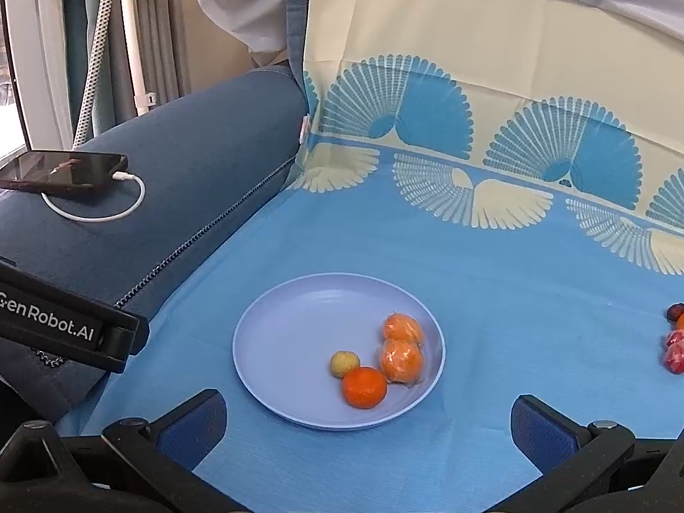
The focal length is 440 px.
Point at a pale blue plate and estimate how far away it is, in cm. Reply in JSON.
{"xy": [286, 338], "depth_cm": 43.2}
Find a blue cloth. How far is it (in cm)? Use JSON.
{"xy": [541, 311], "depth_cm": 48.6}
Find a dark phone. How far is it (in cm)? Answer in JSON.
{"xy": [64, 174], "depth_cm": 35.6}
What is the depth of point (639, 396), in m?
0.385
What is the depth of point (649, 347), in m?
0.439
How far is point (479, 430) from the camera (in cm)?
35.9
